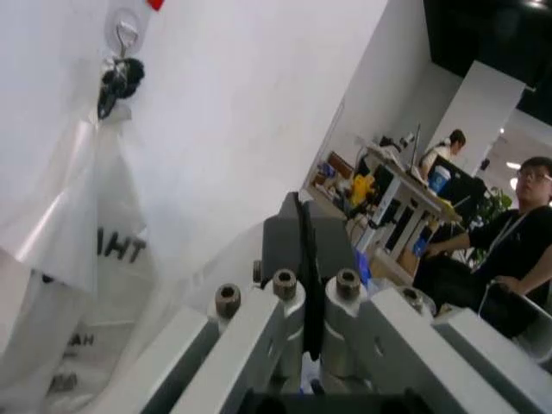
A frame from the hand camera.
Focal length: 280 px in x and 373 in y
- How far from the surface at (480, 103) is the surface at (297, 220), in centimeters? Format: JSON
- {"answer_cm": 576.1}
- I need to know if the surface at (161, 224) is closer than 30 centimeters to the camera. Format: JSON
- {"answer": false}
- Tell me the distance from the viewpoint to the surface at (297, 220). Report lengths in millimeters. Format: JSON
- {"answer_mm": 123}
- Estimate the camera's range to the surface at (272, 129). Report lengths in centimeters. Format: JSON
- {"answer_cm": 54.5}
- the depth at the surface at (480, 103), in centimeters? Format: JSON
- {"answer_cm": 458.4}
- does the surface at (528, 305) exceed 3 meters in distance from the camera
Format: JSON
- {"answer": false}
